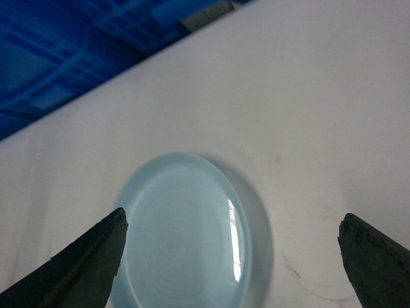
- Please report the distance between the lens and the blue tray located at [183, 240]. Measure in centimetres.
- About 25.4 centimetres.
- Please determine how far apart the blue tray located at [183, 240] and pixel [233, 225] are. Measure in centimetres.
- About 5.8 centimetres.
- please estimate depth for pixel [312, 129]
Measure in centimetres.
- About 21.3 centimetres.
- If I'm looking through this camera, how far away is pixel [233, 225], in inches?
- About 9.0 inches.
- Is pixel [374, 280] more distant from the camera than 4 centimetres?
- Yes.
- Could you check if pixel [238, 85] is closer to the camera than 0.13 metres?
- No.
